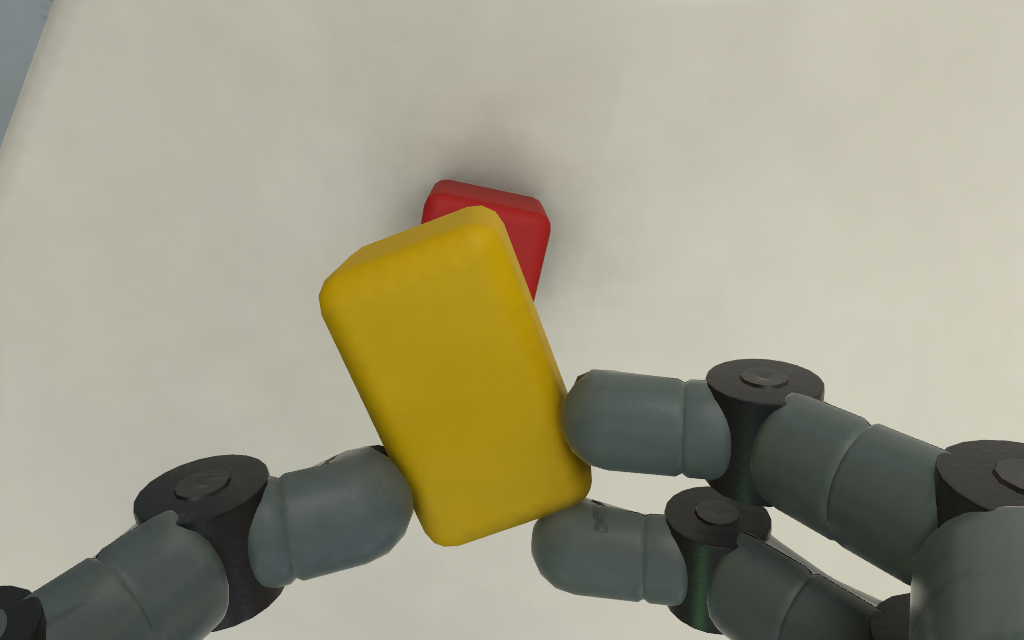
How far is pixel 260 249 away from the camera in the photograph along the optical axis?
0.245m

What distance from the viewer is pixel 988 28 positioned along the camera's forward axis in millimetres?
229

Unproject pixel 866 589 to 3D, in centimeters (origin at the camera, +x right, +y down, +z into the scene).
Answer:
(16.0, 12.2, 30.5)

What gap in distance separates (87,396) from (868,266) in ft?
0.995

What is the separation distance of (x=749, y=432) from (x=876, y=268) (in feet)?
0.649

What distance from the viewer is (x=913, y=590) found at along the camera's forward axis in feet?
0.216

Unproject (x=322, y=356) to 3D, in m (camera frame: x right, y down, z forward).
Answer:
(-0.073, 0.014, 0.260)

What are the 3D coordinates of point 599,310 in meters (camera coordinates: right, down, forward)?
(0.033, -0.004, 0.257)

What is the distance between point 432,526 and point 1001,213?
0.251 m

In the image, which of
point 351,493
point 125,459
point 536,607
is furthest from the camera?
point 536,607

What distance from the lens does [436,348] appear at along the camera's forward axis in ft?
0.328

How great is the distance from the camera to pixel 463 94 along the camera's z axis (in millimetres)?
230

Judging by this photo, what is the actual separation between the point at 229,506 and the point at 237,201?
0.563 ft

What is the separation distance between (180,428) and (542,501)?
21.0cm

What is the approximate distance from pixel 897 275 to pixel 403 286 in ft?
0.749

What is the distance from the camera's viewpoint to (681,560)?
102 mm

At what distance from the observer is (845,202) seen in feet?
0.811

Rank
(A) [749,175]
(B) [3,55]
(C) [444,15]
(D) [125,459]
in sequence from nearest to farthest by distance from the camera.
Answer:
(C) [444,15]
(A) [749,175]
(D) [125,459]
(B) [3,55]

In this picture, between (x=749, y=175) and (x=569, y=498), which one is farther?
(x=749, y=175)

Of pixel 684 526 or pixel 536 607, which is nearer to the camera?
pixel 684 526

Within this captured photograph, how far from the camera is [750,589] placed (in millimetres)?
93

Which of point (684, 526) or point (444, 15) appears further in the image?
point (444, 15)

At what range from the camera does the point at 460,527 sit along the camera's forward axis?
10.8 centimetres
